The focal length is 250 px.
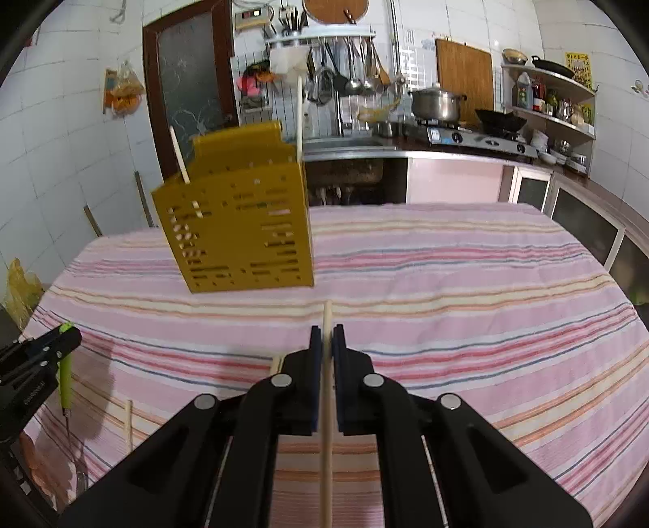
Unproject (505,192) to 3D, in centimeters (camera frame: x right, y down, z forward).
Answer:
(91.2, -37.6, 98.8)

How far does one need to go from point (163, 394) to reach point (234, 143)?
26.4cm

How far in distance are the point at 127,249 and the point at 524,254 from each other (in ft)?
2.17

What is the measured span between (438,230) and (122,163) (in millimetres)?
1878

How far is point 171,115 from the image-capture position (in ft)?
3.83

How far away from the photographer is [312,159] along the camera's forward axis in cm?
87.6

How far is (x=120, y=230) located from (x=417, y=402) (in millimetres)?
1821

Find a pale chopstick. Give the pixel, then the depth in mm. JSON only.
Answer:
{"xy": [327, 406], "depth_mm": 107}

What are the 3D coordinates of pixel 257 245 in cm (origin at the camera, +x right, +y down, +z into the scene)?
(-6.6, -2.1, 23.8)

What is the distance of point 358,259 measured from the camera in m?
0.29

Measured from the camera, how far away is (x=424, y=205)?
1.278 ft

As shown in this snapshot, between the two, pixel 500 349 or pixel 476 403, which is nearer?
pixel 476 403

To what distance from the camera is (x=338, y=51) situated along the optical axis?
97.4 cm

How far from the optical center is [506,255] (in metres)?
0.27

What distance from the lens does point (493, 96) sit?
1.09 m

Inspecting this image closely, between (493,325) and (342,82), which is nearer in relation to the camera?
(493,325)

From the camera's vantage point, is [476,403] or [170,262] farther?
[170,262]

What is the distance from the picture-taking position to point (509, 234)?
1.002ft
